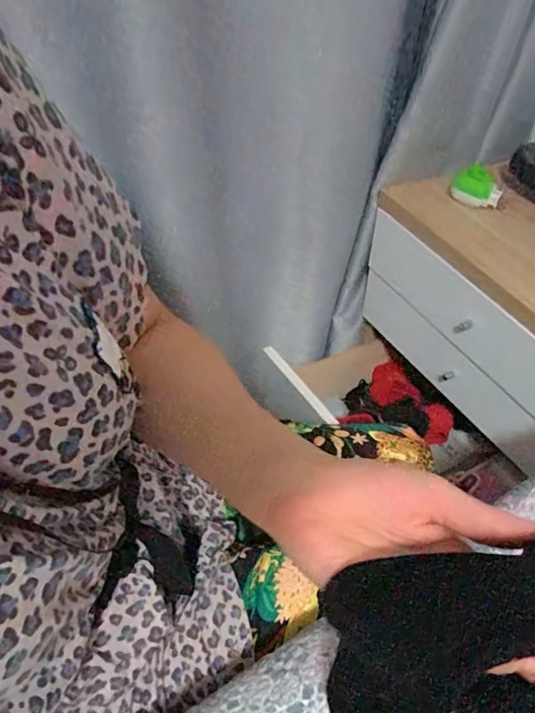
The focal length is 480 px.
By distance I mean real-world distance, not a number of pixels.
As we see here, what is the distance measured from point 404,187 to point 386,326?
7.60 inches

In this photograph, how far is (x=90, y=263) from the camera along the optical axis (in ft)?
0.957

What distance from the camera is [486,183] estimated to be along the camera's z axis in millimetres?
643

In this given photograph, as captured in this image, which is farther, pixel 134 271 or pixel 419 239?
pixel 419 239

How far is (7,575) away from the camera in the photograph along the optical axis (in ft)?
0.682

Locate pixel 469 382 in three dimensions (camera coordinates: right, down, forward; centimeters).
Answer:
(29.2, 4.3, 65.8)

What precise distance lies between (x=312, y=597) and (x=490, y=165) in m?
0.569

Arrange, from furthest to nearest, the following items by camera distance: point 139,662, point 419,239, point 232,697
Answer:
1. point 419,239
2. point 139,662
3. point 232,697

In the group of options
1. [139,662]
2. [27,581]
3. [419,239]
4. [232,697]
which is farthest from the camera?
[419,239]

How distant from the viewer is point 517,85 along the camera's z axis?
55.2 centimetres

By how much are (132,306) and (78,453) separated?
10.3 cm

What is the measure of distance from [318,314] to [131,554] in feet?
1.766

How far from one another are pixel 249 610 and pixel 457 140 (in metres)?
0.566

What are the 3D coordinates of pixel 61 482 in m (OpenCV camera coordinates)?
(-0.098, 0.069, 0.255)

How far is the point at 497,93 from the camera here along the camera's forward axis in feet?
1.880

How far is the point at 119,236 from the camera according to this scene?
1.046 ft

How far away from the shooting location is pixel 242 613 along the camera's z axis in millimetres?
358

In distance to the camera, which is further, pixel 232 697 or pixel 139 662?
pixel 139 662

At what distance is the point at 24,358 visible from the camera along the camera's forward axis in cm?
22.3

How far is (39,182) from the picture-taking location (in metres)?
0.263

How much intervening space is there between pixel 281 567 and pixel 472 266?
0.433 meters

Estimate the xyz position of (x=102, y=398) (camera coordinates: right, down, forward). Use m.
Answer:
(-0.075, 0.028, 0.260)
